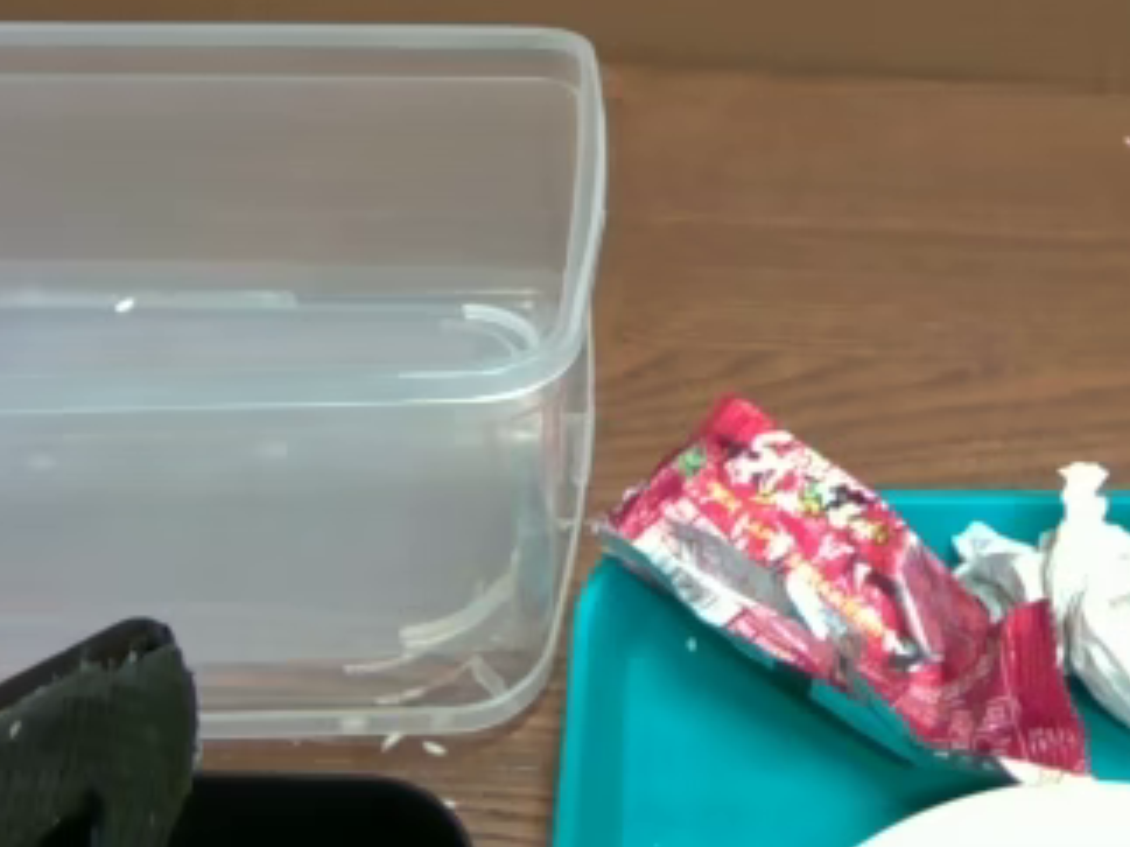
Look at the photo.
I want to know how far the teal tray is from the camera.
26.2 cm
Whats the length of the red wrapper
12.6 cm
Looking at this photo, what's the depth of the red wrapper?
29.7 cm
